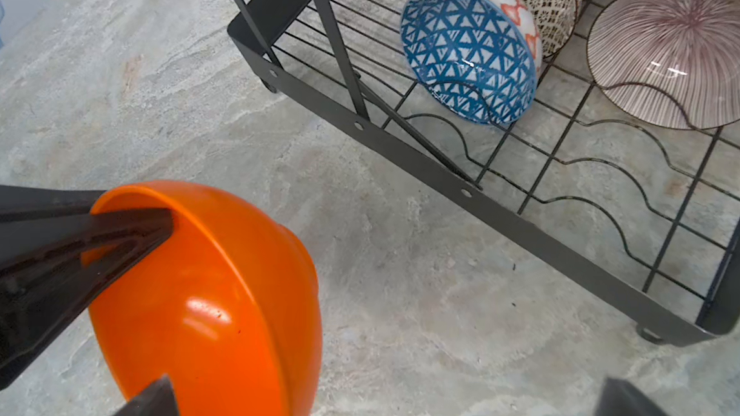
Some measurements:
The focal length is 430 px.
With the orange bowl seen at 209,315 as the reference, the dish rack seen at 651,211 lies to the right in the picture.
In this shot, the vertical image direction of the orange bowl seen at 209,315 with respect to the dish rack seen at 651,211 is down.
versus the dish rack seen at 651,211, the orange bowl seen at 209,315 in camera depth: closer
